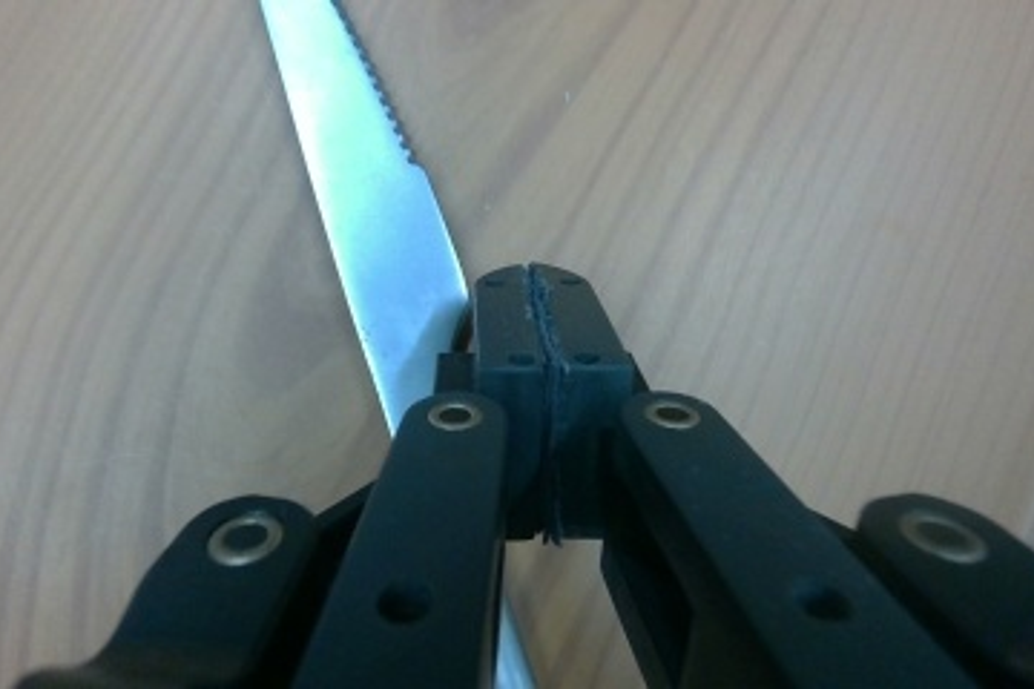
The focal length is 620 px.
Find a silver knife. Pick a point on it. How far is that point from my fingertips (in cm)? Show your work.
Where the fingertips would meet: pixel (539, 380), depth ≈ 11.2 cm
Silver knife: pixel (392, 245), depth ≈ 11.3 cm
Ahead = object depth - fingertip depth = 11.3 - 11.2 = 0.1 cm
Right of the fingertips ≈ -2.7 cm
Down from the fingertips ≈ -2.4 cm
Straight-line distance = √(ahead² + right² + down²) = √(0.1² + (-2.7)² + (-2.4)²) = 3.6 cm
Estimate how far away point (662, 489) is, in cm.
6.2
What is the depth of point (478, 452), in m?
0.07
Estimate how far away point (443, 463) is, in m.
0.07
